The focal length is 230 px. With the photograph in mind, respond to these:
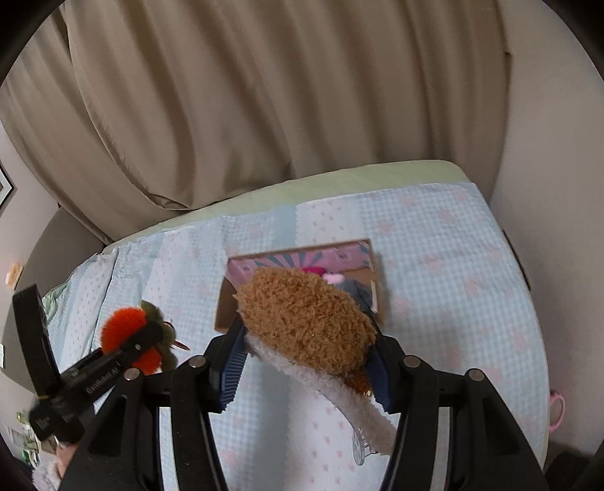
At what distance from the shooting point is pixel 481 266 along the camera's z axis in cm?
40.4

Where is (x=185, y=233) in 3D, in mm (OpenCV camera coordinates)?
(-441, -94, 791)

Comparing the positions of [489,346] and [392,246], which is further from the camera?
[392,246]

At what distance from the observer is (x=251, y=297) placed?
9.8 cm

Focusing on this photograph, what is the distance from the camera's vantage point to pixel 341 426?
339mm

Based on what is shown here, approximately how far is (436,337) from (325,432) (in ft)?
0.90

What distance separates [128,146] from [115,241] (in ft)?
2.62

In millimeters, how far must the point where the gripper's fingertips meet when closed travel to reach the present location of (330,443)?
364

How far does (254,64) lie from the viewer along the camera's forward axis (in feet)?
1.59

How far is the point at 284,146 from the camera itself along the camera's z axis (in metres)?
0.75

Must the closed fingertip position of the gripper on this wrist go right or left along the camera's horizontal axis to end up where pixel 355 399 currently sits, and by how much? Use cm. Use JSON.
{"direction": "right", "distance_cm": 2.0}

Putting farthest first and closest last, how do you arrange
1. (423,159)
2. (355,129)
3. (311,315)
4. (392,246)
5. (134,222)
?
(134,222) > (423,159) > (355,129) > (392,246) > (311,315)

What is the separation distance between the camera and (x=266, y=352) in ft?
0.29

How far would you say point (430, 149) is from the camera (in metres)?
0.69

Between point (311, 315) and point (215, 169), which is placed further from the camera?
point (215, 169)

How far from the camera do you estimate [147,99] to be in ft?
1.54

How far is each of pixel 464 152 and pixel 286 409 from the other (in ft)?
2.96

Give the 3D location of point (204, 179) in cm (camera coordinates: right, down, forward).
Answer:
(-36.9, -29.7, 77.7)

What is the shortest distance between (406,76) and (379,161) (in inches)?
13.00

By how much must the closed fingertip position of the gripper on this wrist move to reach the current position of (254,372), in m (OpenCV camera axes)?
(-0.105, 0.209, 0.321)

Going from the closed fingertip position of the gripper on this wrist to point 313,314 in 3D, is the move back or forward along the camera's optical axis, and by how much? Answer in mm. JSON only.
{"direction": "back", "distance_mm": 42}

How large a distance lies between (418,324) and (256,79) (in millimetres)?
773

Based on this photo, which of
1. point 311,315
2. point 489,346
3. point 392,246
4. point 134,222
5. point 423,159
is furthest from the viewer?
point 134,222

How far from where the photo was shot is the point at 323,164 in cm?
77.2

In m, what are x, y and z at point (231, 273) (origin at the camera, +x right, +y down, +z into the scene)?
(-0.161, 0.033, 0.507)

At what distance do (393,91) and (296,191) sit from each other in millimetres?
468

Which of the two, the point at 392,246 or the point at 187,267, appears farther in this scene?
the point at 187,267
